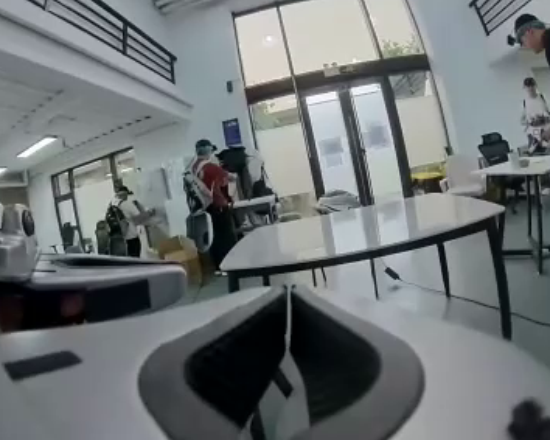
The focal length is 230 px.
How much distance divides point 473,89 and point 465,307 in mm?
4082

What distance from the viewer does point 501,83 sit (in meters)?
2.780

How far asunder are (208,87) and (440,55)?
4365mm

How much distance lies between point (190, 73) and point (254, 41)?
1.410 meters

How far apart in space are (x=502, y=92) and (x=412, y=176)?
2.529m

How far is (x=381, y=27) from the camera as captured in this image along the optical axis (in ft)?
10.732

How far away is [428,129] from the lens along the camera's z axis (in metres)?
3.559

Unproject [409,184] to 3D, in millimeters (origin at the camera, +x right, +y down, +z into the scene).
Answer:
(2418, -579, 3798)

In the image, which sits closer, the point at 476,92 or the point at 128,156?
the point at 476,92

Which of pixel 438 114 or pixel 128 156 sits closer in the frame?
pixel 438 114

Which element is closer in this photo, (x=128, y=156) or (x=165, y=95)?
(x=165, y=95)

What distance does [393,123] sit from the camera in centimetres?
361.7

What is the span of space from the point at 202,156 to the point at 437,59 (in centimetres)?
430.4

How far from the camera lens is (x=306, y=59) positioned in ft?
11.926

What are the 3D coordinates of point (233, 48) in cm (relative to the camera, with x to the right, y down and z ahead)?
(-82.5, -314.2, 361.3)

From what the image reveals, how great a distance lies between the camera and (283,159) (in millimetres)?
4128

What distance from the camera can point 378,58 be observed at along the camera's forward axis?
3.405 m

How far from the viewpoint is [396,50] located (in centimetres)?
332.2

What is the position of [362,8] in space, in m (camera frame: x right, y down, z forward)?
(1.701, -4.063, 3.221)

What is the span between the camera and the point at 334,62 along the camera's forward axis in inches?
140.48

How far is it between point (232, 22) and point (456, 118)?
4605 millimetres
